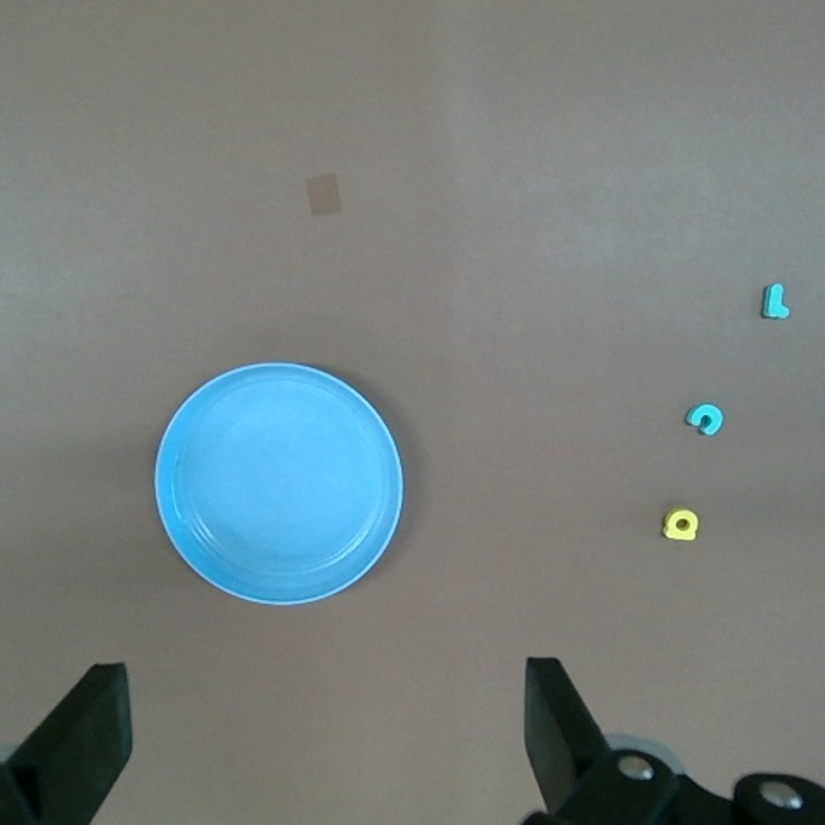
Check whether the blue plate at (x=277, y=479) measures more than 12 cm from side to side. yes
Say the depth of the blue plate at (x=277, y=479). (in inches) about 21.8 in
